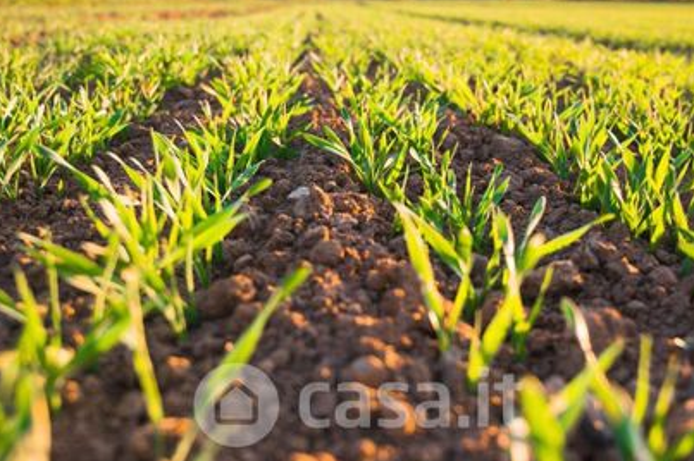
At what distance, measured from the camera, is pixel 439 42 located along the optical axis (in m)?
7.23

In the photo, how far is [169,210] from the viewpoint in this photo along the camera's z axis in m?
1.36

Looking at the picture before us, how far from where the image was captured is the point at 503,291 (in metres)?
1.45

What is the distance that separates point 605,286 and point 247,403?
3.33ft

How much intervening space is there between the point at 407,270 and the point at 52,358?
2.62ft

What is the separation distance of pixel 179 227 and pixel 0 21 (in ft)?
44.0

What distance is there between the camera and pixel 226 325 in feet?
4.42

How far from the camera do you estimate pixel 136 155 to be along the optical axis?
2714 millimetres

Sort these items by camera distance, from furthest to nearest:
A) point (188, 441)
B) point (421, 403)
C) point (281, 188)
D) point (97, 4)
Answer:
point (97, 4) > point (281, 188) > point (421, 403) > point (188, 441)

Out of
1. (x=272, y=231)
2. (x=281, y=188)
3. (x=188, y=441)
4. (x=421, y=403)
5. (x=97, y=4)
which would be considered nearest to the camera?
(x=188, y=441)

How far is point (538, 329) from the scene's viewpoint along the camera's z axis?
4.56 feet

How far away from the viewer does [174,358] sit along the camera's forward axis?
1.20 meters

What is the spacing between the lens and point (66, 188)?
7.46 feet

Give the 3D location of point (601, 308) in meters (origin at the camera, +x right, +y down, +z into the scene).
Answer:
(0.61, 0.19, 1.43)

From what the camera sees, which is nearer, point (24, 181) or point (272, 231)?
point (272, 231)

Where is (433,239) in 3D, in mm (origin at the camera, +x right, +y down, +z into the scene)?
(197, 20, 1368)

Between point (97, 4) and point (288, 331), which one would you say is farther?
point (97, 4)

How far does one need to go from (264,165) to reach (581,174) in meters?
1.23

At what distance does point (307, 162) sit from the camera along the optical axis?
251 centimetres

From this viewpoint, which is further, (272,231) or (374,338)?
(272,231)

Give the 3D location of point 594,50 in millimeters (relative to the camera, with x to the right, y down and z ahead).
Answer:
(2910, -2113, 6897)

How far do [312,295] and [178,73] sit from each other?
306 cm

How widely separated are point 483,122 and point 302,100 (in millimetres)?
1082
